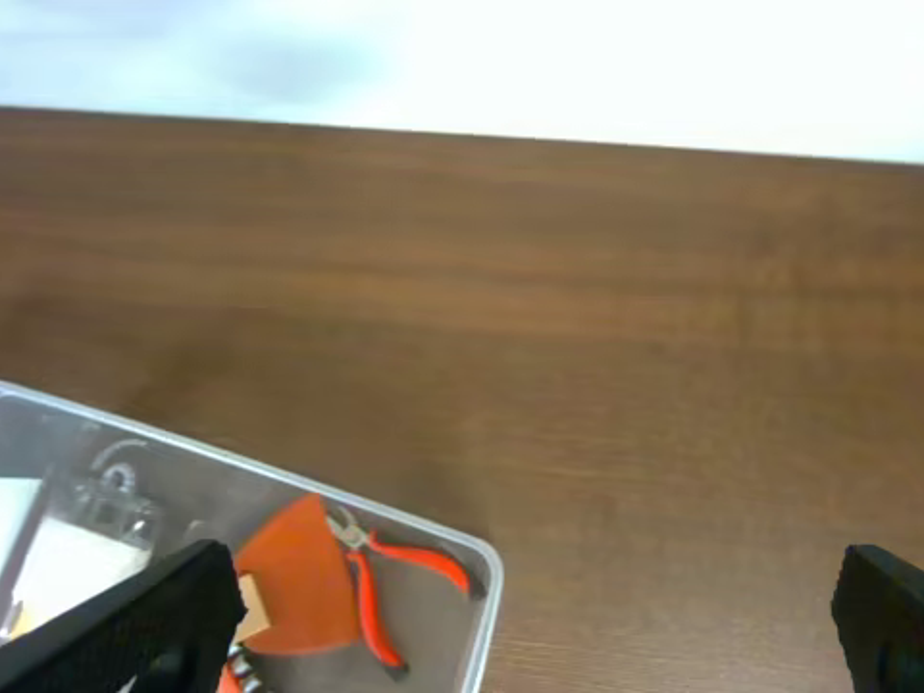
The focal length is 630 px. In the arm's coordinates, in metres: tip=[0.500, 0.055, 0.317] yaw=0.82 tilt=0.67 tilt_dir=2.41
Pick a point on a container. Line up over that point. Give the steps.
Container: pixel (41, 468)
Spot straight below the gripper: (537, 517)
Error right in the image ≈ -0.315 m
Error up in the image ≈ 0.026 m
Image right, in the arm's axes = (cos(yaw), sin(yaw)) = (cos(0.82), sin(0.82)) = (0.682, 0.731)
Image up, in the arm's axes = (-sin(yaw), cos(yaw)) = (-0.731, 0.682)
Move = error right × image right + error up × image up = -0.315 × (0.682, 0.731) + 0.026 × (-0.731, 0.682) = (-0.234, -0.213) m
Goal = tip + move = (0.500, 0.055) + (-0.234, -0.213) = (0.266, -0.158) m
Distance to move = √((-0.234)² + (-0.213)²) = 0.316 m
Lined up before the move (within 0.02 m)? 0.316 ≥ 0.02, so no
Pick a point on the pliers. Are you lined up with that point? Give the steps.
Pliers: pixel (353, 536)
Spot straight below the gripper: (537, 517)
Error right in the image ≈ -0.121 m
Error up in the image ≈ -0.013 m
Image right, in the arm's axes = (cos(yaw), sin(yaw)) = (cos(0.82), sin(0.82)) = (0.682, 0.731)
Image up, in the arm's axes = (-sin(yaw), cos(yaw)) = (-0.731, 0.682)
Move = error right × image right + error up × image up = -0.121 × (0.682, 0.731) + (-0.013) × (-0.731, 0.682) = (-0.073, -0.097) m
Goal = tip + move = (0.500, 0.055) + (-0.073, -0.097) = (0.427, -0.042) m
Distance to move = √((-0.073)² + (-0.097)²) = 0.121 m
Lined up (within 0.02 m)? 0.121 ≥ 0.02, so no
